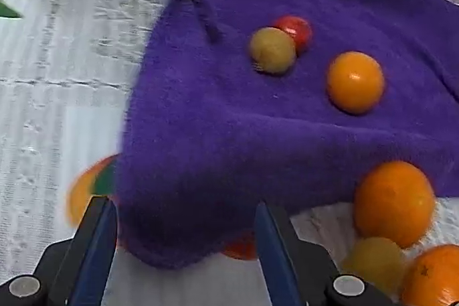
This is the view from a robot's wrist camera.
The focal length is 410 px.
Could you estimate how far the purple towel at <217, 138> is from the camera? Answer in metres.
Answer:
0.140 m
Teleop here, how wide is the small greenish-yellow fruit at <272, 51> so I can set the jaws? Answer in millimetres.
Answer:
27 mm
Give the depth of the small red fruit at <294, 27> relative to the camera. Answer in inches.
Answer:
9.4 in
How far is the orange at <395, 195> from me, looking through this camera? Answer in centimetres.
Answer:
15.3 cm
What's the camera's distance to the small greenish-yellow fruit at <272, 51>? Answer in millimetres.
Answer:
217 mm
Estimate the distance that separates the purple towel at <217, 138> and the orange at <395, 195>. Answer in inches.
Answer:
3.2 in
